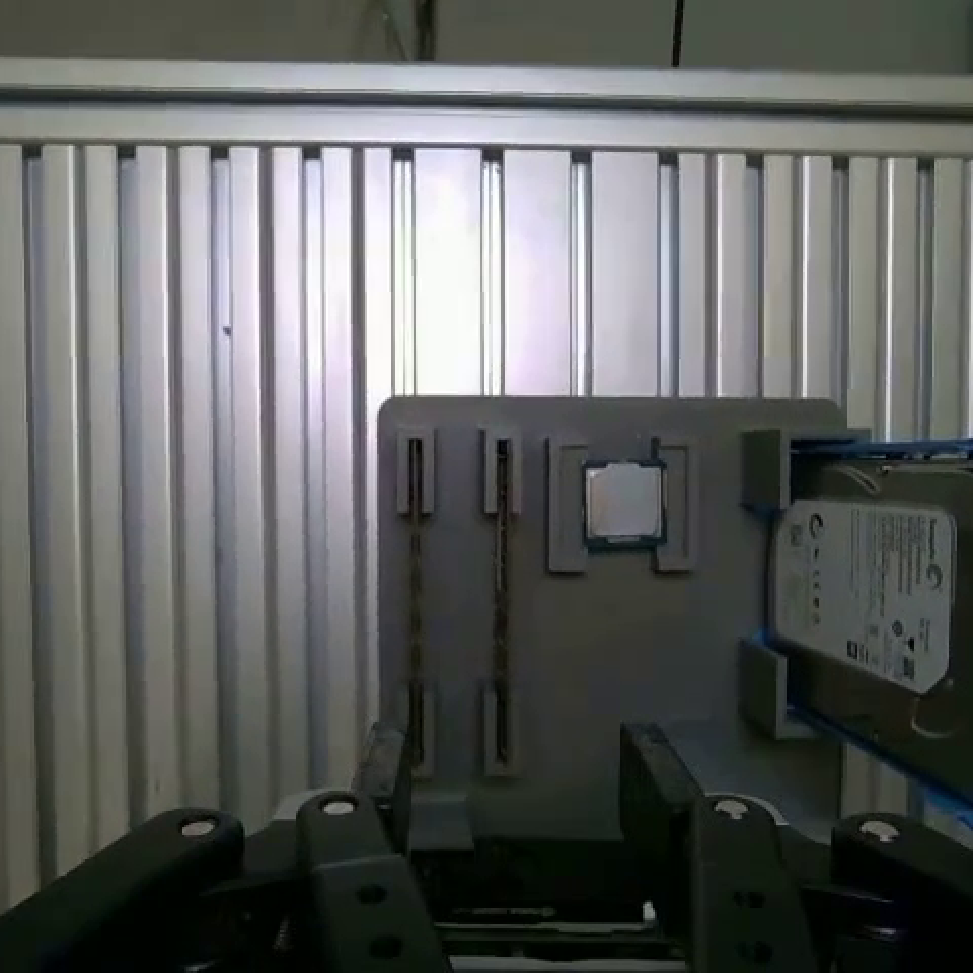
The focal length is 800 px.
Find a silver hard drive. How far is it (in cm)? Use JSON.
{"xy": [894, 611], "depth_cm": 26.2}
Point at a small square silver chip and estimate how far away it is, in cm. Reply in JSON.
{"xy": [621, 501], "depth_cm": 33.8}
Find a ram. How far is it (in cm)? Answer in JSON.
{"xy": [499, 611], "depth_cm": 34.6}
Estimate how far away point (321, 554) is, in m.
0.353
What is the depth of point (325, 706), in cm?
35.4
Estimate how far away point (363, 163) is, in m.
0.347
